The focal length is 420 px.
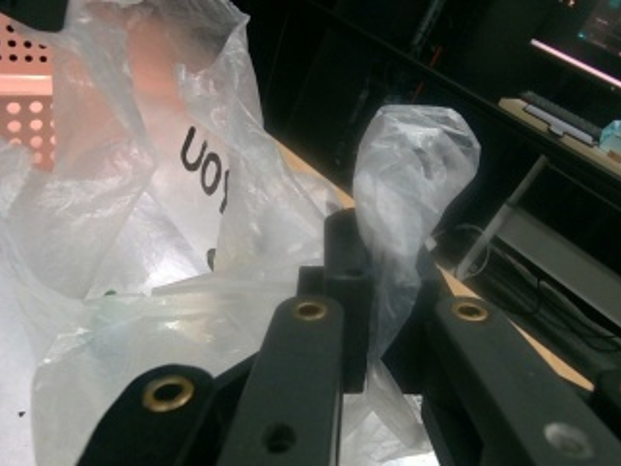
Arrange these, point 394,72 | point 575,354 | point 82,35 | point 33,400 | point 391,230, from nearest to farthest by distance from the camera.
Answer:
point 391,230 < point 82,35 < point 33,400 < point 575,354 < point 394,72

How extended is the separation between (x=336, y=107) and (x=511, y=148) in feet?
2.19

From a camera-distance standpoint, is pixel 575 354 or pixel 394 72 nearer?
pixel 575 354

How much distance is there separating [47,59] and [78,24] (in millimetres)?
378

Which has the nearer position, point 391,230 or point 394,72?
point 391,230

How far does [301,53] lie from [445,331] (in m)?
1.51

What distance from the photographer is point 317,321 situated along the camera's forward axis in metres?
0.07

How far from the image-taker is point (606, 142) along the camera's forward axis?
3.520 feet

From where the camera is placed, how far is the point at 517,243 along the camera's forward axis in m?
1.57

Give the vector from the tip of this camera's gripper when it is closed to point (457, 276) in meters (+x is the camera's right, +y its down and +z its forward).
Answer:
(0.577, 0.169, 1.560)

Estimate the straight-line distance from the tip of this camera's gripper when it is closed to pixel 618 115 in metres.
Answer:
1.60

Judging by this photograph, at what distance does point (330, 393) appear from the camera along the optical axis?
0.178 feet

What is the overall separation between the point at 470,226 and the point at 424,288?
1.69 m

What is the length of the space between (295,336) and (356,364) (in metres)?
0.02

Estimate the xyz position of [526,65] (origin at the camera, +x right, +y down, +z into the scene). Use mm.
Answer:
(866, -672, 1635)

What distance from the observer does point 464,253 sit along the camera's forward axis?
1660mm

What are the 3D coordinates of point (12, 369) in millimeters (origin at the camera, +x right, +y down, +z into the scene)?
(-167, 77, 243)

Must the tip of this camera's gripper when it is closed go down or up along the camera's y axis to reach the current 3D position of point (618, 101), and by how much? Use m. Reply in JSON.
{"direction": "up", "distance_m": 0.430}

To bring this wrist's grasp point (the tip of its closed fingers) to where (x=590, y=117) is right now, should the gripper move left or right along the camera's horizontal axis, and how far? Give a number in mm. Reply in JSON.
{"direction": "right", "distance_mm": 950}

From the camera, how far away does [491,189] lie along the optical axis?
5.179ft

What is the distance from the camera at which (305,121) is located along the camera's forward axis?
1602 millimetres

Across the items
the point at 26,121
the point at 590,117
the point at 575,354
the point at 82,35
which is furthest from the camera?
the point at 575,354

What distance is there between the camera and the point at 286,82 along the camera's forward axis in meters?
1.51

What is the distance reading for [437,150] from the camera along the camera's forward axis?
90 millimetres

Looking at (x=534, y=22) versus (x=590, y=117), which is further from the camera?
(x=534, y=22)

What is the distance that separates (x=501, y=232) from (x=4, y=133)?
1598mm

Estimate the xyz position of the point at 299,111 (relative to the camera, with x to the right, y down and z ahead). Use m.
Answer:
(-0.037, -0.447, 1.558)
